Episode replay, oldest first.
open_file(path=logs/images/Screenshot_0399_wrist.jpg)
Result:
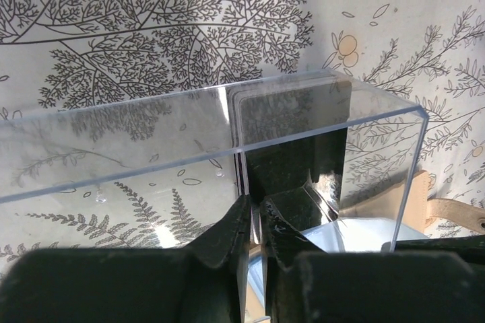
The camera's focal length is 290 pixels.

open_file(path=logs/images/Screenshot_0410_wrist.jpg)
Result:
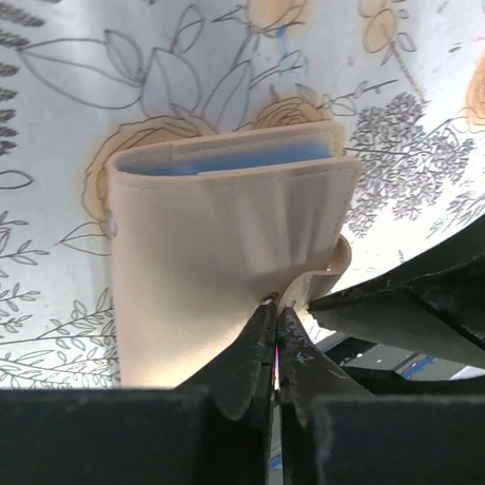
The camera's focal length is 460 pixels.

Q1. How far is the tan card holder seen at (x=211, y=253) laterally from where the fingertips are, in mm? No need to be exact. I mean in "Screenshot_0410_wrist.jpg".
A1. 17 millimetres to the left.

